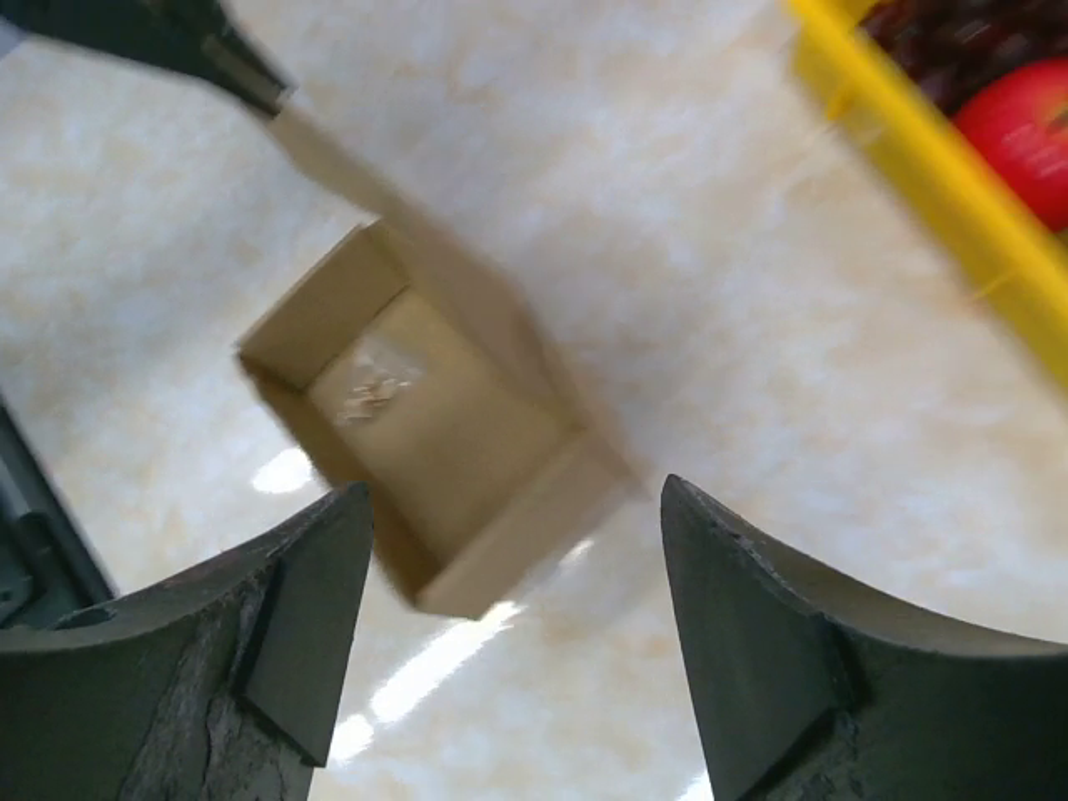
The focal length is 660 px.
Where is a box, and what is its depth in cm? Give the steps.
Pixel: (403, 362)
Endpoints: (321, 260), (542, 558)
Span in pixels = sqrt((542 - 321)^2 + (558 - 260)^2) = 371 px
Physical span ≈ 18.6 cm
Depth = focal length * physical span / span in pixels = 660 * 18.6 / 371 = 33.1 cm
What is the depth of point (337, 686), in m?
0.118
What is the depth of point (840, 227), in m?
0.356
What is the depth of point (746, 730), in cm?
9.1
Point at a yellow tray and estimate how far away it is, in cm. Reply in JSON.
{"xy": [1013, 262], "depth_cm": 28.3}
